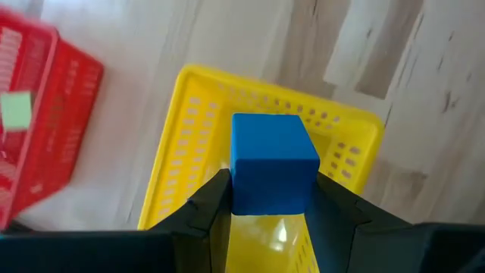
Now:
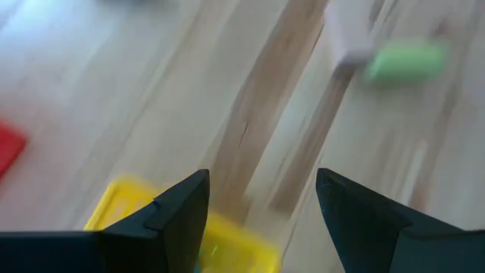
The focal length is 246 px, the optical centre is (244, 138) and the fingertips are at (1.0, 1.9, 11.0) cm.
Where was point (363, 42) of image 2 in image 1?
out of view
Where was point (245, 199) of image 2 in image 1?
[326, 84]
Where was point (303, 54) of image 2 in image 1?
out of view
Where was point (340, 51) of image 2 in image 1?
out of view
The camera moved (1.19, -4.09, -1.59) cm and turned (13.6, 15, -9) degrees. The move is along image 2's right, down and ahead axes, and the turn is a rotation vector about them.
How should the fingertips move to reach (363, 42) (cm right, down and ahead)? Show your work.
Match in image 1: out of view, so can't triangulate
Depth by eye ≈ 20.8 cm
Right of the camera ≈ 10.2 cm
Down from the camera ≈ -8.2 cm
Offset = (right, down, depth) - fingertips = (10.2, -8.2, 20.8) - (1.0, 1.9, 11.0) = (9.2, -10.1, 9.8) cm
Between the fingers? no
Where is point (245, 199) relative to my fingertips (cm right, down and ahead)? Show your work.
Match in image 1: (326, 84)
Lens distortion: small
Without the rotation = (326, 84) rotated by (-13.6, -15, 9) degrees = (260, 152)
Parallax in y = 152 - 199 = -47 px
Pixels from centre = 152 - 138 = 14 px
Depth = (focal length * move down - pixels from centre * move ahead) / parallax = (246 * (-4.09) - 14 * (-1.59)) / (-47) = (-1006.14 - (-22.26)) / (-47) = -983.88 / (-47) = 20.9 cm
Right of the camera = (x - centre x) * depth / focal length = (245 - 244) * 20.9 / 246 = 0.1 cm
Down from the camera = (y - centre y) * depth / focal length = (199 - 138) * 20.9 / 246 = 5.2 cm
Offset = (right, down, depth) - fingertips = (0.1, 5.2, 20.9) - (1.0, 1.9, 11.0) = (-0.9, 3.3, 9.9) cm
Between the fingers? no
